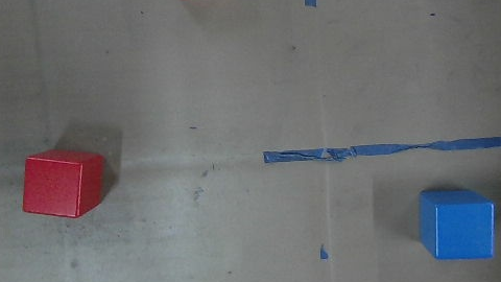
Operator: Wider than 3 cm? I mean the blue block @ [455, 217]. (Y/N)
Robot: Y
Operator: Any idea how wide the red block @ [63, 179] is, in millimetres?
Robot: about 65 mm
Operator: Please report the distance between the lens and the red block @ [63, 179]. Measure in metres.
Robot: about 0.410 m
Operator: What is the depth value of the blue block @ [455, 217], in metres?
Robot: about 0.404 m
